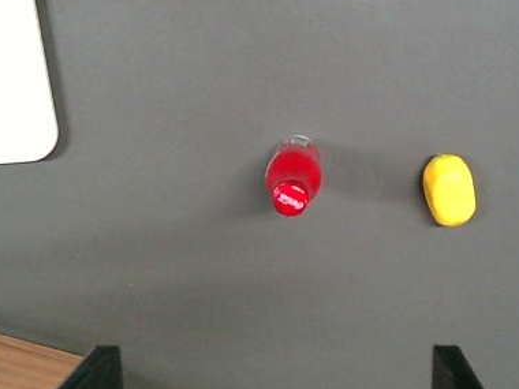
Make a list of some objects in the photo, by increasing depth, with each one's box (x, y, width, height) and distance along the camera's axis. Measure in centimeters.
red bottle: [265, 135, 57, 82], 45.1 cm
yellow object: [422, 154, 55, 73], 55.9 cm

